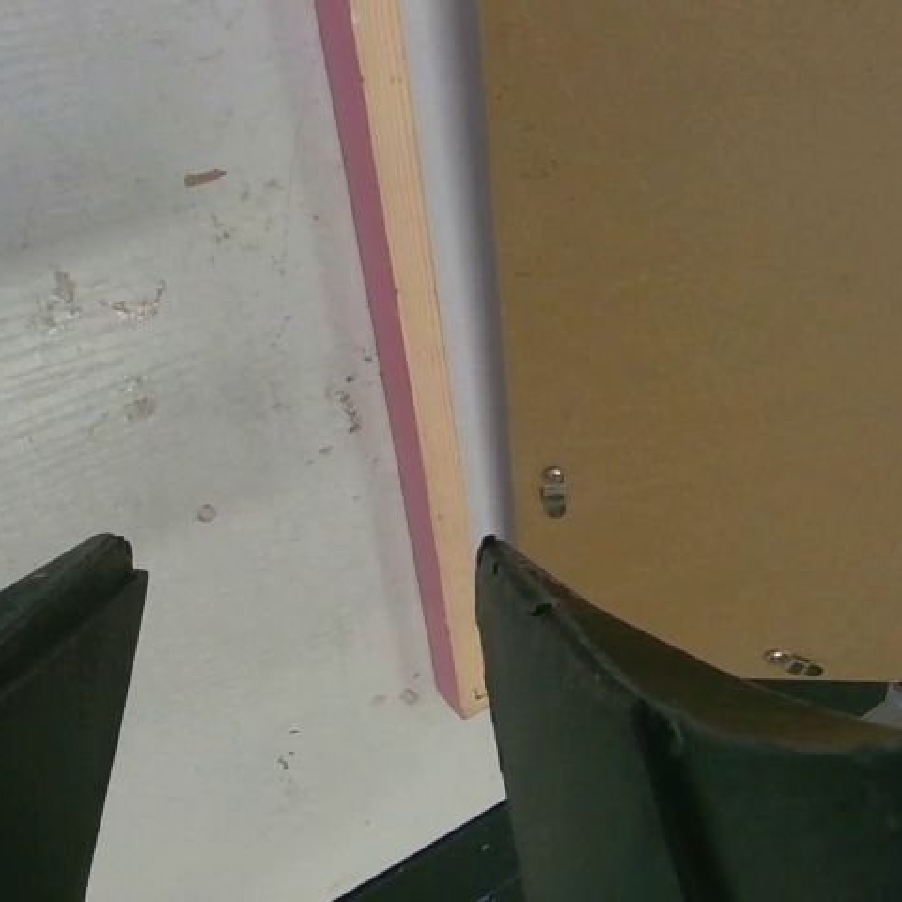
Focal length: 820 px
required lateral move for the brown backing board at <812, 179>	Right
